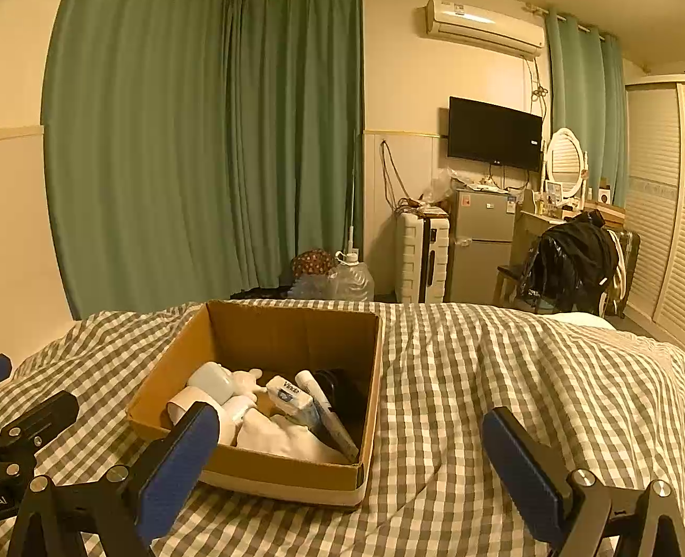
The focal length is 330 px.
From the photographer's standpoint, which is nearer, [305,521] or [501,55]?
[305,521]

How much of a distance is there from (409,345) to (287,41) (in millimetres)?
2398

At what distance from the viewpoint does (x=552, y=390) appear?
26.8 centimetres

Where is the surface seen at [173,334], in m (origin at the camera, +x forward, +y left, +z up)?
(0.441, 0.259, -0.080)

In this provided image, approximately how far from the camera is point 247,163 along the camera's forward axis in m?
2.141

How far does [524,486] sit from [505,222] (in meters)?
2.040

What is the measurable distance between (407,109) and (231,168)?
4.184 ft

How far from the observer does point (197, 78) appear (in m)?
1.461

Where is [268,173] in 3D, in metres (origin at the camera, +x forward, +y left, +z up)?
(2.187, 0.525, 0.753)

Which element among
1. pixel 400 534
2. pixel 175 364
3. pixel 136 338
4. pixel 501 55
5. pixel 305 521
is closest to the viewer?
pixel 400 534

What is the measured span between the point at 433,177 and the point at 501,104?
0.811 metres

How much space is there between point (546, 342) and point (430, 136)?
6.699 ft

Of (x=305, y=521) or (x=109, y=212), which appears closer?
(x=305, y=521)

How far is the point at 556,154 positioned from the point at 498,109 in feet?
1.849

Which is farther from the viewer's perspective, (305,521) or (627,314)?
(627,314)

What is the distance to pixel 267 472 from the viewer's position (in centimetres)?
21.9

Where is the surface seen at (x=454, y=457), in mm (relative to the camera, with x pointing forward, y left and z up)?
(265, -109, -170)

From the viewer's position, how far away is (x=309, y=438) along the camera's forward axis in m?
0.286

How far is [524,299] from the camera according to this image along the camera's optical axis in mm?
1205

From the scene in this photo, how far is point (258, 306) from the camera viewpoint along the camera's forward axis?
37.3 cm

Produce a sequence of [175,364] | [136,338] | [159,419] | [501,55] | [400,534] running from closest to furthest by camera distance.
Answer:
[400,534] → [159,419] → [175,364] → [136,338] → [501,55]

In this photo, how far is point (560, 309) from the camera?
1196 mm

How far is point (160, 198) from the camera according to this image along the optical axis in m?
1.259
